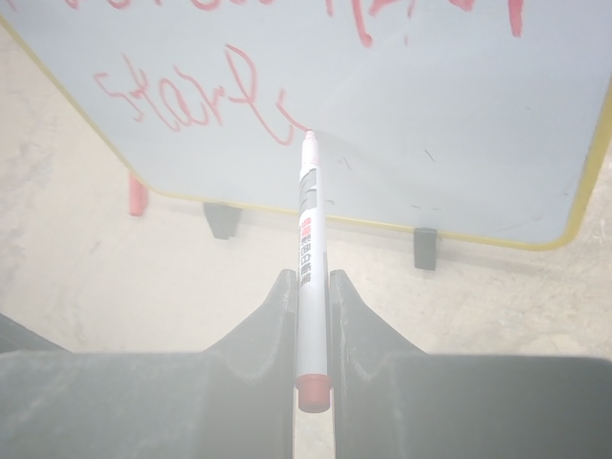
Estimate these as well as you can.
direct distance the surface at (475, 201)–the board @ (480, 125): 1.9 inches
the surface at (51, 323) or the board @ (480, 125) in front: The board @ (480, 125)
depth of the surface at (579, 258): 8.8 inches
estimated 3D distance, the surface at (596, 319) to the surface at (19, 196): 20.5 inches
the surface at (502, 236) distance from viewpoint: 8.4 inches
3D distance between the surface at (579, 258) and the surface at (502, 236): 2.0 inches
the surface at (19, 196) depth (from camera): 17.5 inches
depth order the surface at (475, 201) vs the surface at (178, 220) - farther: The surface at (178, 220)
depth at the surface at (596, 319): 8.4 inches
